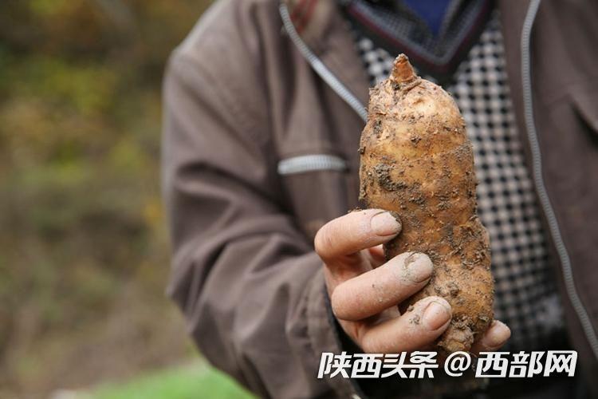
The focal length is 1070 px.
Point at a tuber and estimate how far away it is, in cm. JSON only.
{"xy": [429, 195], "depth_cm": 61.9}
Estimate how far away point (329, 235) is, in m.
0.611
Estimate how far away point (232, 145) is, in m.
0.799
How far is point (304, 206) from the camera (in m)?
0.791
